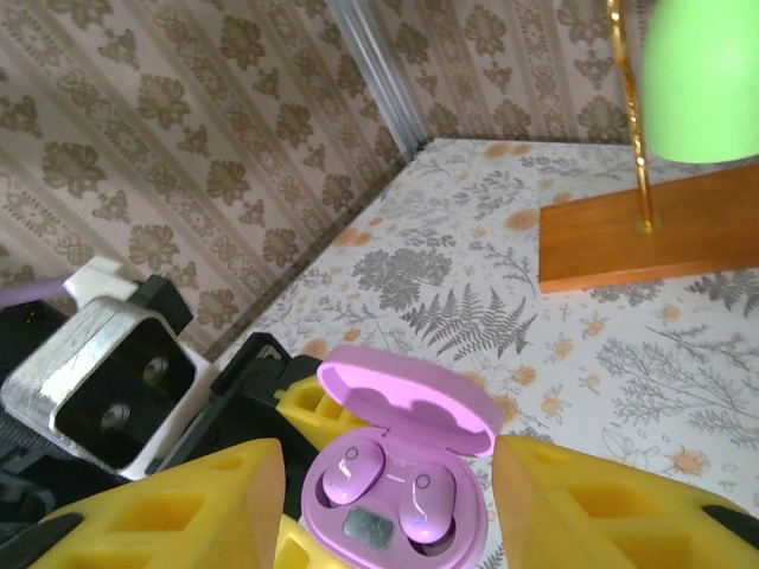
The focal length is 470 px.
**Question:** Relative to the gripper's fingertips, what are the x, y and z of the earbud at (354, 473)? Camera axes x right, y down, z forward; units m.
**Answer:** [-0.010, 0.021, 0.046]

